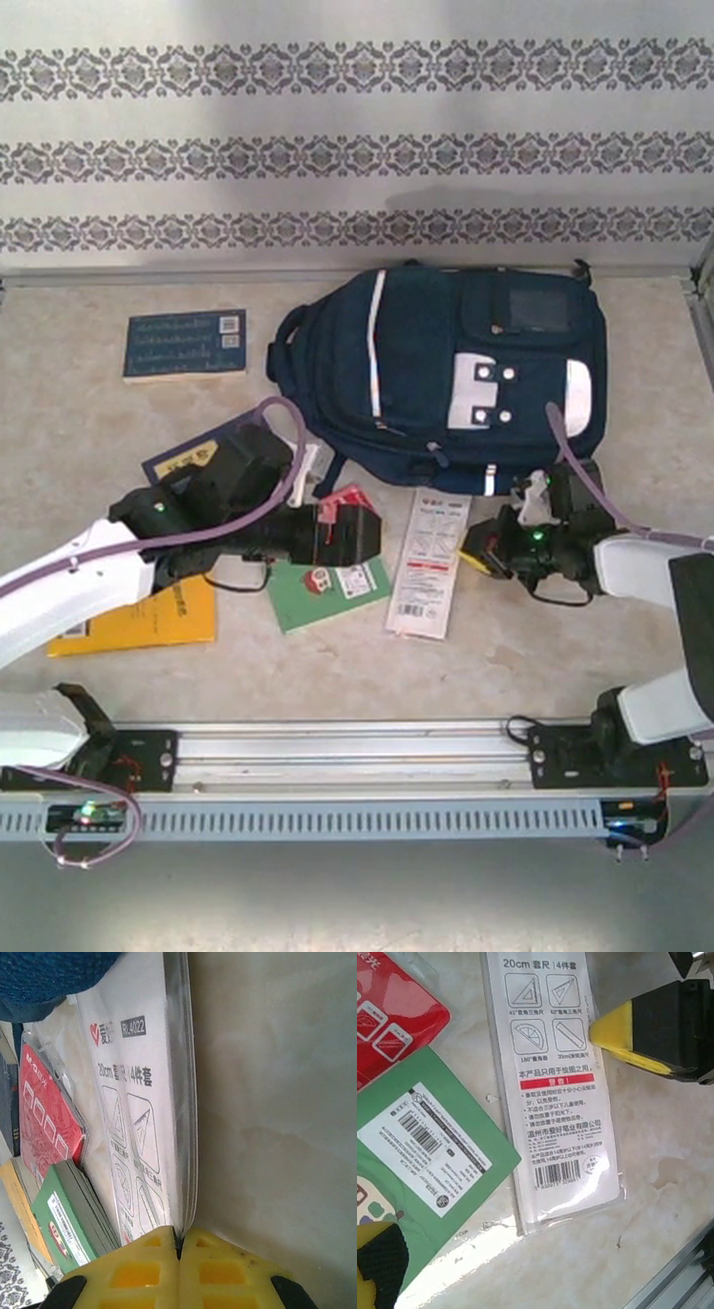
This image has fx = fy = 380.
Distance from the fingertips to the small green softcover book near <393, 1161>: 5.5 inches.
